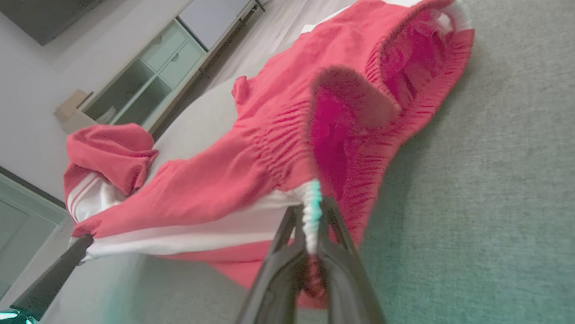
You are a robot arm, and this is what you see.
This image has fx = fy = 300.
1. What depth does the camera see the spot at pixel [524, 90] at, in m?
roughly 0.135 m
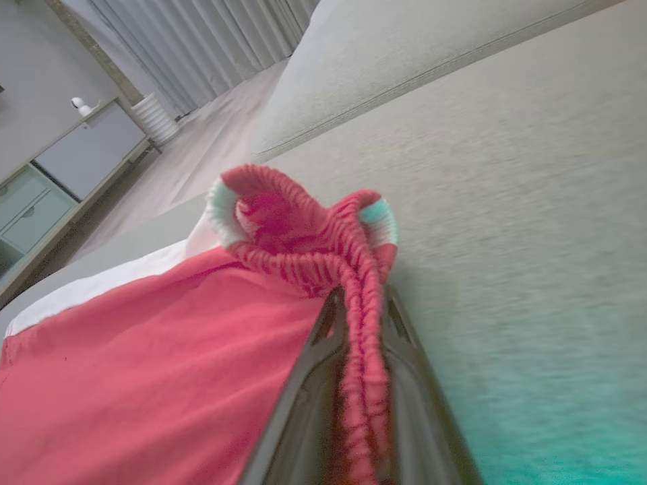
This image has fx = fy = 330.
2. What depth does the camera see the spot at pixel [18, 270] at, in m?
roughly 1.802 m
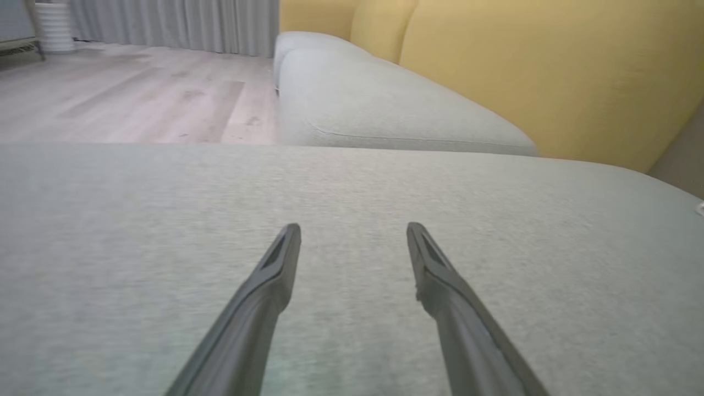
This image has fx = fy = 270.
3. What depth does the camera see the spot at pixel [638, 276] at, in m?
roughly 0.178 m
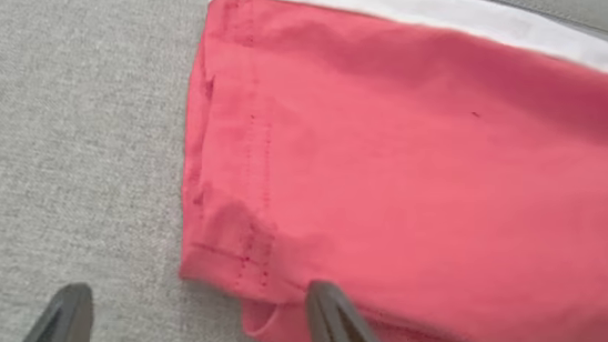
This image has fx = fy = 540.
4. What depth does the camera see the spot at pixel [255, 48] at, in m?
roughly 0.207 m
